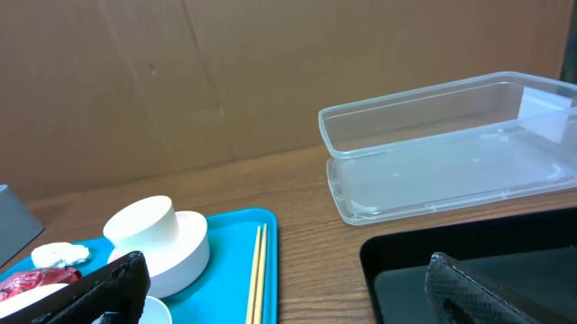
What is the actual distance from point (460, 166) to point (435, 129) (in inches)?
6.81

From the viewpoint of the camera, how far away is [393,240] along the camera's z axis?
291mm

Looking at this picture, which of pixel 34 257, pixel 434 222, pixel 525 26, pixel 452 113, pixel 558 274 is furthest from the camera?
pixel 525 26

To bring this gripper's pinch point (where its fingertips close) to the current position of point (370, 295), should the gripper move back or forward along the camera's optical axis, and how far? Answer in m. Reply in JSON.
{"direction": "forward", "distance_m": 0.167}

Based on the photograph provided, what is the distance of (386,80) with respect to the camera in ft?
1.898

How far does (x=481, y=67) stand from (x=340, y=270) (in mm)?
508

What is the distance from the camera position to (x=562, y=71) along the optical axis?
1.979 feet

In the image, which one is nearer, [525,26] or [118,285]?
[118,285]

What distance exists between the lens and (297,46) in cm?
54.8

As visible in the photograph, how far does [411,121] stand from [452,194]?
6.45 inches

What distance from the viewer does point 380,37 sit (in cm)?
54.2

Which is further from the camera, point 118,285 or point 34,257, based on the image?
point 34,257

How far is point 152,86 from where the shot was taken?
58.0cm

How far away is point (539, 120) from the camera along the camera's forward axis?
31.8cm

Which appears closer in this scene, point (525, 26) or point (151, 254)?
point (151, 254)

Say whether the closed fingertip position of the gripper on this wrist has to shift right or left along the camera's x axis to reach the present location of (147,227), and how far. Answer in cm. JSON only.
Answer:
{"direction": "left", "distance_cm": 14.8}

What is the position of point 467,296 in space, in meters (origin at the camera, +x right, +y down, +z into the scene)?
(0.047, 0.035, 0.074)

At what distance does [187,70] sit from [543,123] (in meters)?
0.553

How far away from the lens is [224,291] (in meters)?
0.325

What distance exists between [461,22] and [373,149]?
379 millimetres

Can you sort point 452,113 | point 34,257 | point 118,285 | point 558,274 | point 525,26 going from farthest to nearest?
point 525,26
point 452,113
point 34,257
point 558,274
point 118,285

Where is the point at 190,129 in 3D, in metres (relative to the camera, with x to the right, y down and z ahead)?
(-0.203, -0.068, 0.623)

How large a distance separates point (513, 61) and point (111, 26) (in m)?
0.763

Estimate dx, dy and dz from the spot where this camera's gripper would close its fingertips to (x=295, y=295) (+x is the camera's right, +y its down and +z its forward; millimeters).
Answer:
(10, 107, 210)

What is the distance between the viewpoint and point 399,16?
52.5cm

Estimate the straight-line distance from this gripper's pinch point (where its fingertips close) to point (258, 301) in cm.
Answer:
23.1

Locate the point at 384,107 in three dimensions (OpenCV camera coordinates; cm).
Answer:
(16.3, -8.8, 48.4)
